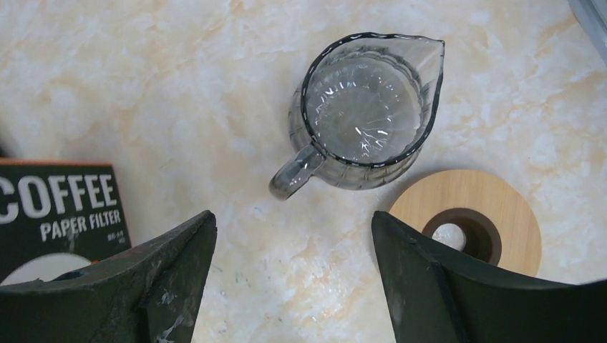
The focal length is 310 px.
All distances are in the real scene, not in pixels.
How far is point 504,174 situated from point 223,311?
0.27 m

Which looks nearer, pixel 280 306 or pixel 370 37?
pixel 370 37

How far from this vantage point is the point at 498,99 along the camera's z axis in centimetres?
25.7

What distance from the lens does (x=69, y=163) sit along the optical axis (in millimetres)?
236

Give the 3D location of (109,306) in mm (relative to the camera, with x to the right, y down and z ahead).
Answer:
(-41, 28, 65)

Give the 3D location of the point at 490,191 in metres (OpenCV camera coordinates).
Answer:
(0.142, 0.013, 0.233)

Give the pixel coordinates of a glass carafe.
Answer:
[365,114]

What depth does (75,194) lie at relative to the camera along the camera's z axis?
23.3 centimetres

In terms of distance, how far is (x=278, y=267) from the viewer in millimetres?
274

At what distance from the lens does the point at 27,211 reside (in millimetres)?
193

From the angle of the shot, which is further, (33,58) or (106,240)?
(33,58)

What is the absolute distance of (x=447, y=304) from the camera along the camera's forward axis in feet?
0.25

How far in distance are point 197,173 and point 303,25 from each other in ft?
0.53

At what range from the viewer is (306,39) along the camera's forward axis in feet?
0.89

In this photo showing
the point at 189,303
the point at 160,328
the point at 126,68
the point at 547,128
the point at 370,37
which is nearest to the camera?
the point at 160,328

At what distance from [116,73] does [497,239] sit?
356 mm

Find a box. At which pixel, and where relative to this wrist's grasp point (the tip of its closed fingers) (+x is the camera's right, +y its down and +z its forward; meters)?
(56, 207), offset (-0.169, 0.003, 0.066)

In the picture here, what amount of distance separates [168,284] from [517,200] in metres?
0.25

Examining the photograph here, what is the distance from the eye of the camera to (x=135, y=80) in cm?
28.3
